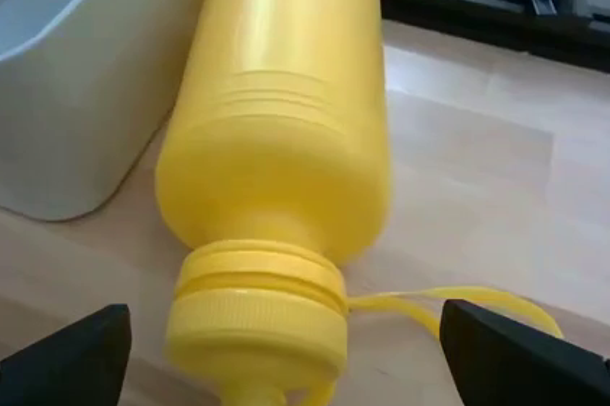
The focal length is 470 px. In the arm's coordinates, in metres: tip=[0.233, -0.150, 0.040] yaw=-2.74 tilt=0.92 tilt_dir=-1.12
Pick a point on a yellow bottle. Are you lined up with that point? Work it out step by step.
Yellow bottle: pixel (276, 163)
Where the gripper would land, going straight down: (298, 328)
Gap right in the picture ~ -0.004 m
Gap up in the picture ~ 0.040 m
Picture right, in the arm's axes = (cos(yaw), sin(yaw)) = (cos(-2.74), sin(-2.74)) = (-0.920, -0.391)
Picture up, in the arm's axes = (-sin(yaw), cos(yaw)) = (0.391, -0.920)
Move = gap right * picture right + gap up * picture up = -0.004 * (-0.920, -0.391) + 0.040 * (0.391, -0.920) = (0.019, -0.035) m
Goal = tip + move = (0.233, -0.150) + (0.019, -0.035) = (0.252, -0.185) m
Length of the move = sqrt(0.019**2 + (-0.035)**2) = 0.040 m
Lined up (within 0.02 m)? 0.040 >= 0.02, so no
